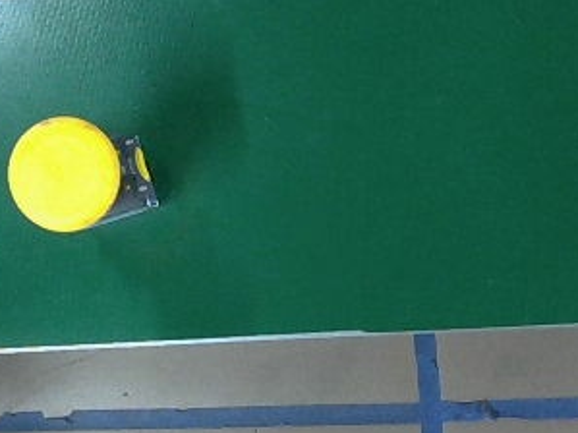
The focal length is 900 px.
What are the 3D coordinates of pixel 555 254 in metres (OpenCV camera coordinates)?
(0.102, 0.015, 0.359)

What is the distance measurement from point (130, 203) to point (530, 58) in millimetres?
165

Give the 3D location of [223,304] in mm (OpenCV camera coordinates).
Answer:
(-27, 36, 365)

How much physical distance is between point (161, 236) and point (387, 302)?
0.095 meters

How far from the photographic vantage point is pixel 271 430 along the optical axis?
1.432 feet

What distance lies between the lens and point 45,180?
0.299 metres

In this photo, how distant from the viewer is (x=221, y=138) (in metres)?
0.367

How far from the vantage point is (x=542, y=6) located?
1.179ft

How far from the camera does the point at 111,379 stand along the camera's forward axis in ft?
1.445

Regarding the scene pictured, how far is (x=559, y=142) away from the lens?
0.360 metres

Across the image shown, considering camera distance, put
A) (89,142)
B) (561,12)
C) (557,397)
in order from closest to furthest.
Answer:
(89,142) → (561,12) → (557,397)

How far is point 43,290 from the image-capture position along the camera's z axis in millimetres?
370

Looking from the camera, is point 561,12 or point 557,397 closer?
point 561,12

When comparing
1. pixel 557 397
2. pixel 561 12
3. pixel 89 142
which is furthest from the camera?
pixel 557 397

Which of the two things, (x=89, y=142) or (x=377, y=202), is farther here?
(x=377, y=202)

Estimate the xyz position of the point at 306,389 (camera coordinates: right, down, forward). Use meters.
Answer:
(0.008, 0.084, 0.436)

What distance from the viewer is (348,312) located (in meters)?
0.363

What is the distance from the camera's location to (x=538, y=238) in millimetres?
359

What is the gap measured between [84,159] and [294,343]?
173mm

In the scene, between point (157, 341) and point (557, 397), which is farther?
point (557, 397)

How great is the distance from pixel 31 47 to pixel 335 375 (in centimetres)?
20.7

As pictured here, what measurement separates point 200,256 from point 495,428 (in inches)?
6.66

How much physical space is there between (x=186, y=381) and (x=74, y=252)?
0.340 feet
